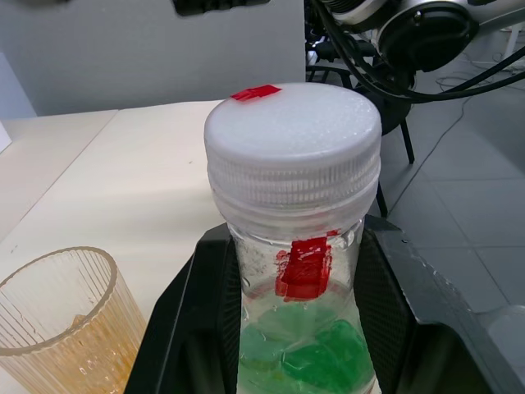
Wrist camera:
Question: Give your best guess for how wide the white cap at column 294, row 163 is.
a. 0.016m
b. 0.033m
Answer: b

Question: What is the depth value of the white cap at column 294, row 163?
a. 0.032m
b. 0.055m
c. 0.019m
Answer: b

